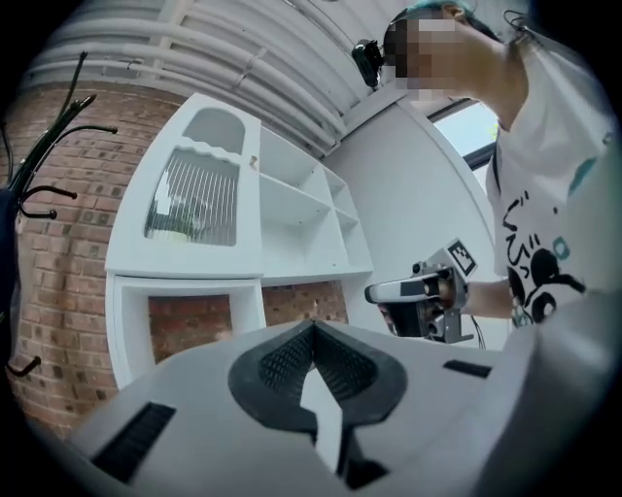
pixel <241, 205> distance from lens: 32.5 cm
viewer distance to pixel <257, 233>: 33.1 cm
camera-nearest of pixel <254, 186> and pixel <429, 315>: pixel <429, 315>
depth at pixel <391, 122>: 105.7 cm
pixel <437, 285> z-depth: 17.5 cm
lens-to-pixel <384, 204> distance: 109.6 cm
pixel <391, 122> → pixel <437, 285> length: 165.4 cm
